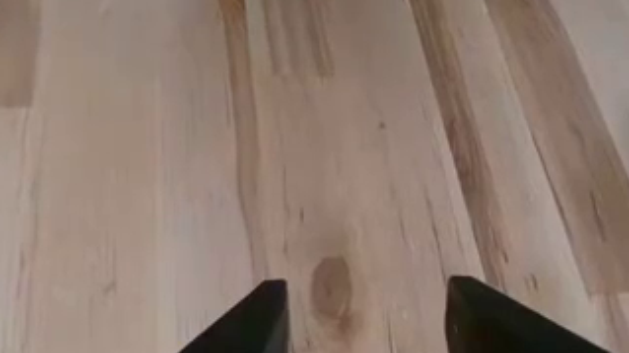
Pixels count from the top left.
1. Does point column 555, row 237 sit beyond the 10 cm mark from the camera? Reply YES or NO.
YES
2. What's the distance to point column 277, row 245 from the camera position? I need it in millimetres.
254 mm
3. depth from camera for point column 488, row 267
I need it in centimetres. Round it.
27 cm
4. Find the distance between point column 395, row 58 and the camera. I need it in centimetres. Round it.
32 cm
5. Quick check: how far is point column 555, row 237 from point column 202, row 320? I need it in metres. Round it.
0.16 m
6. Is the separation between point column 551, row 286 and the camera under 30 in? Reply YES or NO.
YES
